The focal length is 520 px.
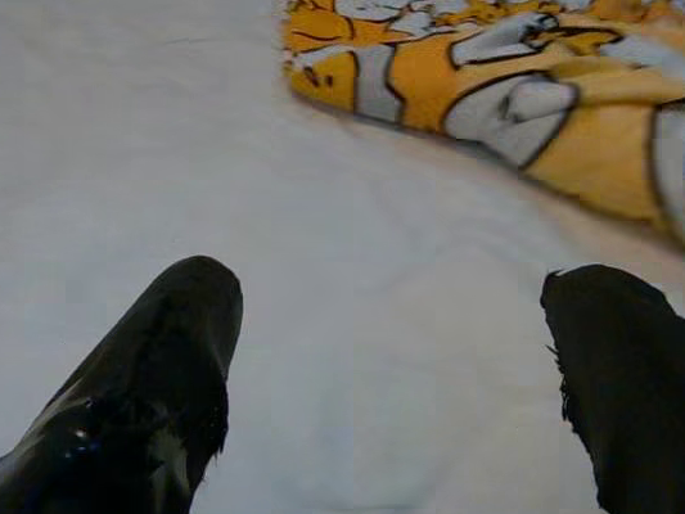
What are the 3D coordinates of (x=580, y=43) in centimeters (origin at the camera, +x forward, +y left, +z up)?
(41.3, -19.3, 17.4)

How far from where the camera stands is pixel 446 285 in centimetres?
31.5

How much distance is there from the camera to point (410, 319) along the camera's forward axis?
0.30 m

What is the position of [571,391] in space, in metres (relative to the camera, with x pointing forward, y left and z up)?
(0.092, -0.040, -0.024)

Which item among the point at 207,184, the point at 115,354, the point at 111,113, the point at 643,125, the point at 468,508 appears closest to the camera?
the point at 115,354

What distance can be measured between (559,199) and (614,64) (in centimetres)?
10.3

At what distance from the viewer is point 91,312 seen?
0.996 ft

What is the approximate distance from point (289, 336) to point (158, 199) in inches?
6.43

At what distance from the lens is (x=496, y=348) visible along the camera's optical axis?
28.3cm

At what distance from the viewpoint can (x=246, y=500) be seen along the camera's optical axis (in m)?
0.24

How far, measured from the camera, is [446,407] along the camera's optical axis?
262 mm

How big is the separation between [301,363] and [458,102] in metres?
0.23

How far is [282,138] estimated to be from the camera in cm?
44.5

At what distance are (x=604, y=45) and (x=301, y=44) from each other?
12.43 inches

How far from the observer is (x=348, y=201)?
377mm

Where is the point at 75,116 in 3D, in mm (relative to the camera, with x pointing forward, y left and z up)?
(481, 247, 130)

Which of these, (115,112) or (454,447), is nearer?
(454,447)

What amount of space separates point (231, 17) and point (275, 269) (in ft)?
1.65

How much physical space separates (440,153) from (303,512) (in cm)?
28.5

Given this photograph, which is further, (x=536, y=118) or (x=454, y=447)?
(x=536, y=118)

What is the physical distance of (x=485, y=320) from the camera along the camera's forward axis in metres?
0.30

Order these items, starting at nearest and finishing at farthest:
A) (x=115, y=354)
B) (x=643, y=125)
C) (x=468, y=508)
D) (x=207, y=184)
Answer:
(x=115, y=354) < (x=468, y=508) < (x=643, y=125) < (x=207, y=184)

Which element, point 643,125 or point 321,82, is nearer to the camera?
point 643,125
